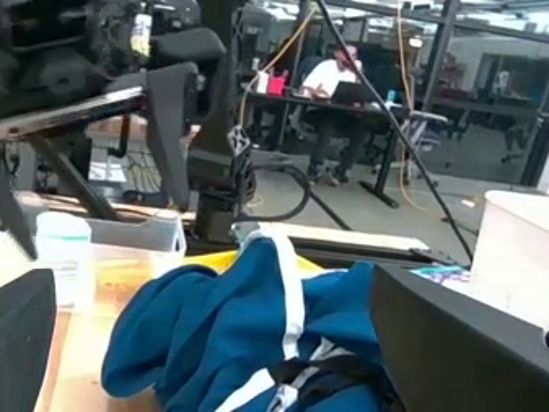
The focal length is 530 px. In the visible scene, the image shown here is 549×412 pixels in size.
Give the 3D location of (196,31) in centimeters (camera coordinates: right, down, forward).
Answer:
(-4.3, -9.6, 28.9)

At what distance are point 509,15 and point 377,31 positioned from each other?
108.6 centimetres

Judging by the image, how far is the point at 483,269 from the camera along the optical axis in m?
0.36

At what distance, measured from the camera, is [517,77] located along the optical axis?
4.86 meters

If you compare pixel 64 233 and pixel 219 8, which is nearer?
pixel 64 233

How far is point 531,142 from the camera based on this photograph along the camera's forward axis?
492.7 centimetres

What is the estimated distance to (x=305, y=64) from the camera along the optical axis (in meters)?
4.09

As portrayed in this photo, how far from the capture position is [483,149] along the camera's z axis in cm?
496.8

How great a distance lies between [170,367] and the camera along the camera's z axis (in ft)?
1.12

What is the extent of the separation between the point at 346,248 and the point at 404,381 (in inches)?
28.88

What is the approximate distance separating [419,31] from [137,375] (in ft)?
16.19

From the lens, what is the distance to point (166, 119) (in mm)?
270

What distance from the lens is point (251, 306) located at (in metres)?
0.33

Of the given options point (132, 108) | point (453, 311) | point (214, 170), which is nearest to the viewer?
point (453, 311)

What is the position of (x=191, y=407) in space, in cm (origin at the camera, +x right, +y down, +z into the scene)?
(-5.4, 13.0, 33.7)

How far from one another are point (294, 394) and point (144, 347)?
4.37 inches

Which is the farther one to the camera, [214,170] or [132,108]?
[214,170]

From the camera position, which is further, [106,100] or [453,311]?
[106,100]

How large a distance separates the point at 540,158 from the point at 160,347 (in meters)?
5.08

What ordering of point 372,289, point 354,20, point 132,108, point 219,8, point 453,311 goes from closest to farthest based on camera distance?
point 453,311 → point 372,289 → point 132,108 → point 219,8 → point 354,20

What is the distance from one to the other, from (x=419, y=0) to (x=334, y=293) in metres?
4.91

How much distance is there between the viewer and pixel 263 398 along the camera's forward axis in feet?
1.00

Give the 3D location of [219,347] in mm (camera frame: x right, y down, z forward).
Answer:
(-35, 87, 324)
